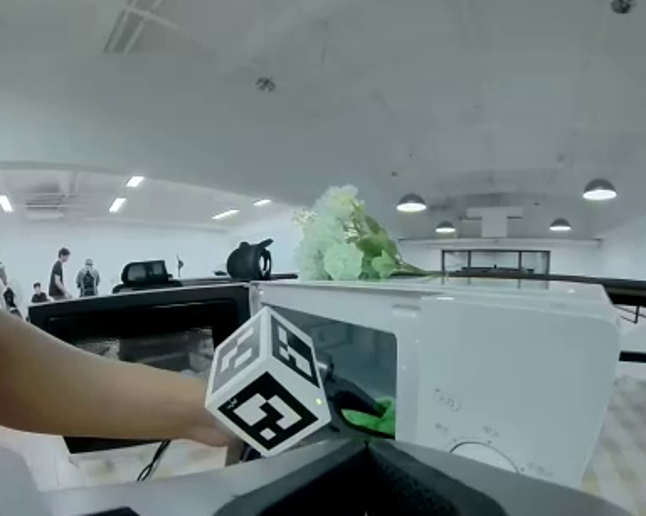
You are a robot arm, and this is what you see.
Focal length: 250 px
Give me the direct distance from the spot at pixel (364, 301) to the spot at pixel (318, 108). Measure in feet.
Around 12.9 ft, point to point.
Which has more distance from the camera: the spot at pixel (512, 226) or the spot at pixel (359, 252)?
Farther: the spot at pixel (512, 226)
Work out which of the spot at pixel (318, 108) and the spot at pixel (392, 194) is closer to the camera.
It's the spot at pixel (318, 108).
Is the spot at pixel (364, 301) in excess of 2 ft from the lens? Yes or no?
no
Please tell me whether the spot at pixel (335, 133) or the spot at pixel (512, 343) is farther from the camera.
It would be the spot at pixel (335, 133).
